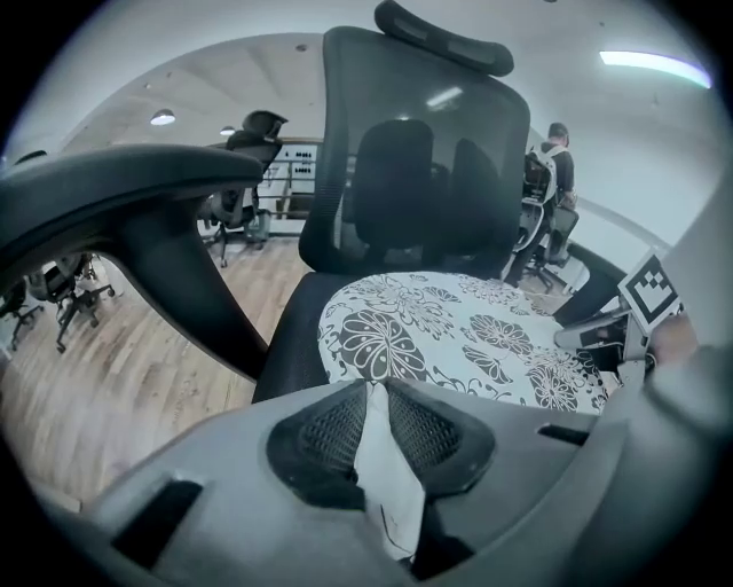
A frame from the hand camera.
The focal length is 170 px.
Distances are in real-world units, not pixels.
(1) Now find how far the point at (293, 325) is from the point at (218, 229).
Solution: 61.1 in
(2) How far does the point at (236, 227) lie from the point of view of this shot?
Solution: 39.8 in
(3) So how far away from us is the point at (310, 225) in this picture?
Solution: 10.7 in
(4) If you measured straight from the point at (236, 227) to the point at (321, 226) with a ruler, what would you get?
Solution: 46.9 in
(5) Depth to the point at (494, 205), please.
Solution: 11.9 in
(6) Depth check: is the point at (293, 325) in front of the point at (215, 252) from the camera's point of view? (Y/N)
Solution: Y
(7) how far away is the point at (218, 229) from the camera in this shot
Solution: 43.1 in
